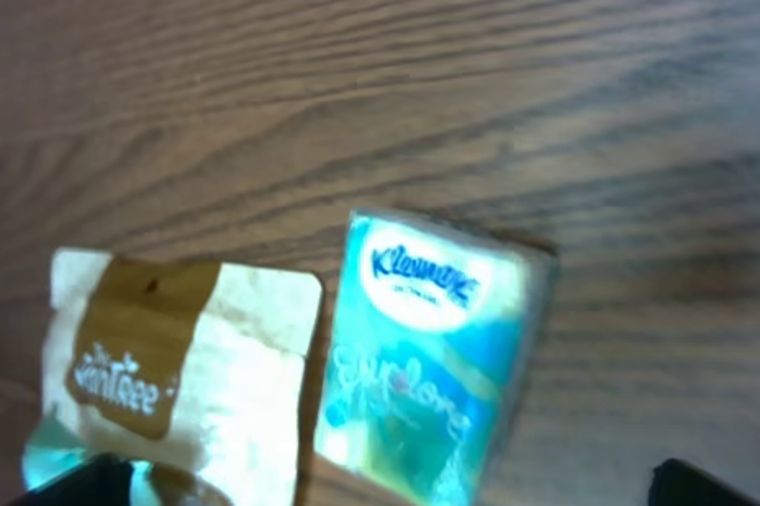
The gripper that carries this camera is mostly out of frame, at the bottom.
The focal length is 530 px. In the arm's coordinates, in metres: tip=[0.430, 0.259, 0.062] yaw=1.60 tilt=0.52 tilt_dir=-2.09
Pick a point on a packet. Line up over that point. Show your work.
Packet: pixel (177, 339)
Where the gripper would land: (477, 405)
Error right in the image ≈ -0.114 m
Error up in the image ≈ 0.000 m
Image right, in the arm's axes = (cos(yaw), sin(yaw)) = (cos(1.60), sin(1.60)) = (-0.029, 1.000)
Image up, in the arm's axes = (-sin(yaw), cos(yaw)) = (-1.000, -0.029)
Move = error right × image right + error up × image up = -0.114 × (-0.029, 1.000) + 0.000 × (-1.000, -0.029) = (0.003, -0.114) m
Target = tip + move = (0.430, 0.259) + (0.003, -0.114) = (0.433, 0.145) m
Length of the move = √(0.003² + (-0.114)²) = 0.114 m
Lined up already (within 0.02 m)? 0.114 ≥ 0.02, so no
